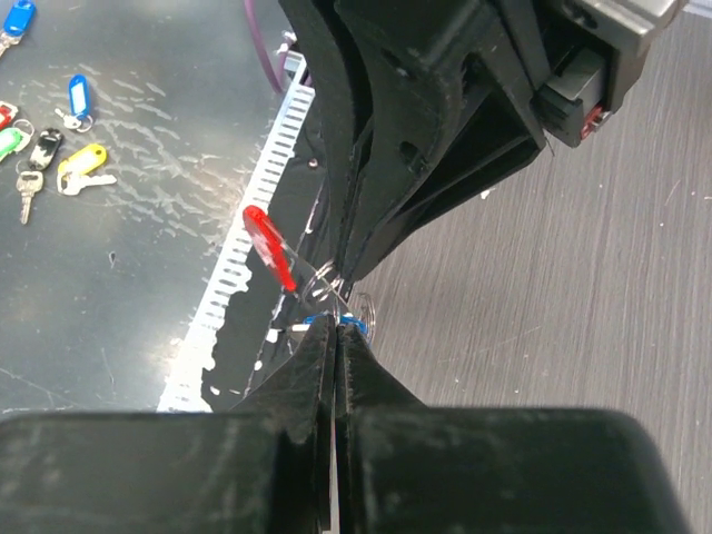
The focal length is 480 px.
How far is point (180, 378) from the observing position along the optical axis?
41.7 cm

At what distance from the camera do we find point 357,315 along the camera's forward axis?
1.475ft

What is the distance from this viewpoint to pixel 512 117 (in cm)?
12.8

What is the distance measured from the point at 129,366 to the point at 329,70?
1.266ft

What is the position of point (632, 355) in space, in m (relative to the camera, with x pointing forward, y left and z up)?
(0.459, -0.263, -0.084)

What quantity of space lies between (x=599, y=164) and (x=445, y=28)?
513 mm

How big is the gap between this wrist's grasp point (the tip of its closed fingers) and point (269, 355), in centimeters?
29.6

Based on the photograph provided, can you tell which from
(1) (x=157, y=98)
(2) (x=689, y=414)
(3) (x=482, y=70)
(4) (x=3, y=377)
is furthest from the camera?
(1) (x=157, y=98)

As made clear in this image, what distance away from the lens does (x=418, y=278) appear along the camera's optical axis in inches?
18.25

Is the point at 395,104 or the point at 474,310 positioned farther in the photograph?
the point at 474,310

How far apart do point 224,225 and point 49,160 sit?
0.600ft

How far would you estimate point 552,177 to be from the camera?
0.507 metres

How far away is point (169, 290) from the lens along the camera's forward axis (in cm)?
43.8

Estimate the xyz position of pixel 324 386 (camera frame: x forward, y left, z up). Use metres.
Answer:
(0.093, 0.006, -0.023)

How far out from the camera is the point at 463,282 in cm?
46.6

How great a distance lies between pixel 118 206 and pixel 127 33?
203 mm

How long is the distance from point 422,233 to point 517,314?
4.73 inches

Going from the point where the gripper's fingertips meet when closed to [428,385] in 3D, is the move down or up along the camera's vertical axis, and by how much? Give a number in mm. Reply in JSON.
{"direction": "down", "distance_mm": 87}

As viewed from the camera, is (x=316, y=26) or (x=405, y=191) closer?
(x=316, y=26)

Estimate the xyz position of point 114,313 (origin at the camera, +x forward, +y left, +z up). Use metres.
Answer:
(0.428, 0.219, -0.042)

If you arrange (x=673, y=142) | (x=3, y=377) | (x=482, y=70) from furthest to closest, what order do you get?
(x=673, y=142) → (x=3, y=377) → (x=482, y=70)

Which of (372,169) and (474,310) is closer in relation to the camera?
(372,169)

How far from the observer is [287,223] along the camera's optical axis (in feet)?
1.530

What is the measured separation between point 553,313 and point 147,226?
397mm

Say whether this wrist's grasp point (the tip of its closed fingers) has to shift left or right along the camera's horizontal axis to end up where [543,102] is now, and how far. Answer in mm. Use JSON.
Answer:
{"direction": "right", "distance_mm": 50}

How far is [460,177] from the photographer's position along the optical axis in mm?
143

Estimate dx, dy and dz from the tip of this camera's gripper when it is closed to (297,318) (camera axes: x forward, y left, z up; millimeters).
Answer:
(293, 48, -28)
